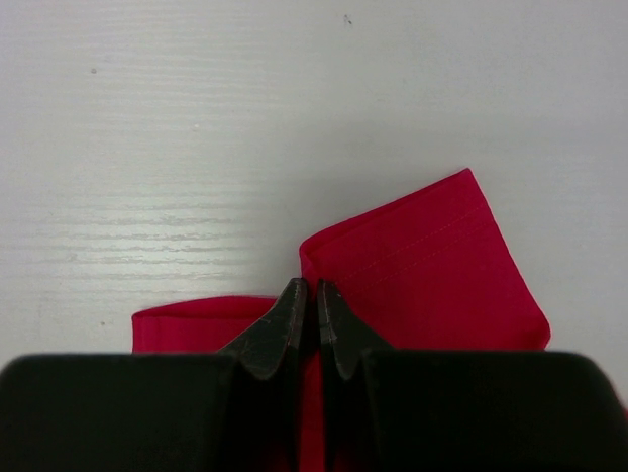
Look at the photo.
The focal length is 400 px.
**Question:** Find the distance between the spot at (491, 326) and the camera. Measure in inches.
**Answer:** Roughly 6.1 inches from the viewpoint.

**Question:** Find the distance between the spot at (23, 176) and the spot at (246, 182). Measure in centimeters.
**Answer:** Just about 8.0 centimeters.

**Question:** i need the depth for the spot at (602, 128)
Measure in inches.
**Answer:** About 6.5 inches.

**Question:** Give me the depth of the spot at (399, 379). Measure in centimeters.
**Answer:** It's roughly 3.2 centimeters from the lens.

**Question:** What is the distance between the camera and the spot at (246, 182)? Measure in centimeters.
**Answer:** It's 14.9 centimeters away.

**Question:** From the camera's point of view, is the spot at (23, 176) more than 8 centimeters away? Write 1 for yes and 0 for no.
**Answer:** 1

